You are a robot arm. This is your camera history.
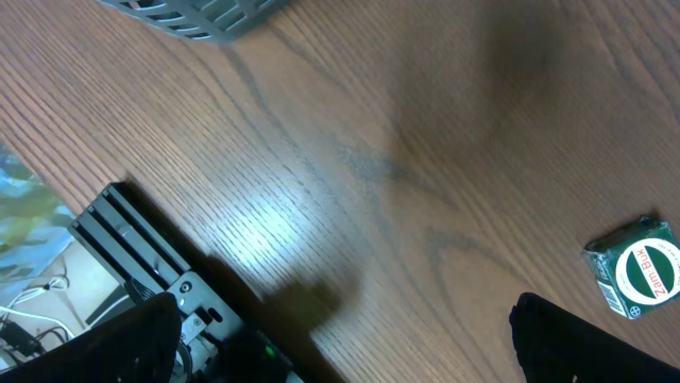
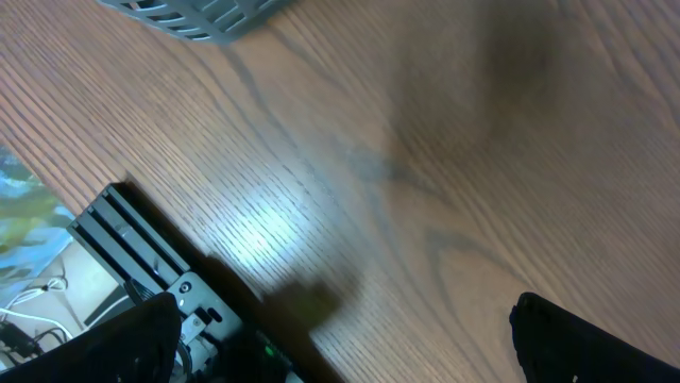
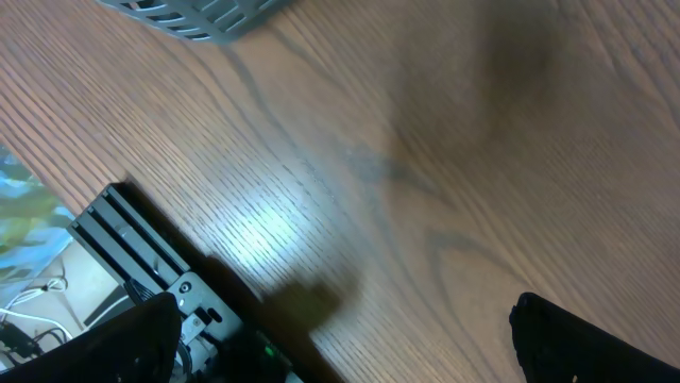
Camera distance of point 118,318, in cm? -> Maybe 7.6 cm.
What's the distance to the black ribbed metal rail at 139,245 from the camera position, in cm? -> The camera is 31.1 cm from the black ribbed metal rail at 139,245.
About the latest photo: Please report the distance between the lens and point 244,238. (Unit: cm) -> 32.6 cm or so.
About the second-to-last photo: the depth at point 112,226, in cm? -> Close to 31.1 cm.
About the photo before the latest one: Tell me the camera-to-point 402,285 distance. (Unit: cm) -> 32.2 cm, roughly.
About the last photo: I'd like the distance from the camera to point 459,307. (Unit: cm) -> 32.1 cm, roughly.
